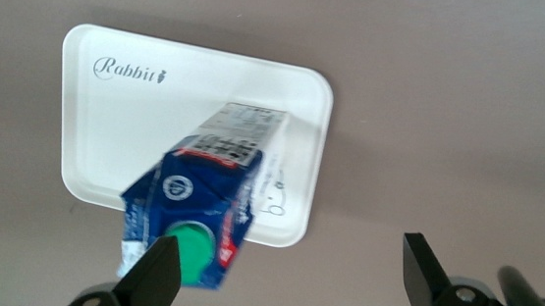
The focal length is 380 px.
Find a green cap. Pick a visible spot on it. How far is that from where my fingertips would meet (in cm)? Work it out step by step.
Where the fingertips would meet: at (291, 240), depth ≈ 16.4 cm
Green cap: at (197, 247), depth ≈ 23.2 cm
Forward = object depth - fingertip depth = 23.2 - 16.4 = 6.8 cm
Right of the fingertips ≈ -6.2 cm
Down from the fingertips ≈ 2.9 cm
Straight-line distance = √(forward² + right² + down²) = √(6.8² + (-6.2)² + 2.9²) = 9.6 cm
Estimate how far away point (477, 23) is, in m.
0.37
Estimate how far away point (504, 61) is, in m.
0.38
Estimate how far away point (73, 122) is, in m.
0.44
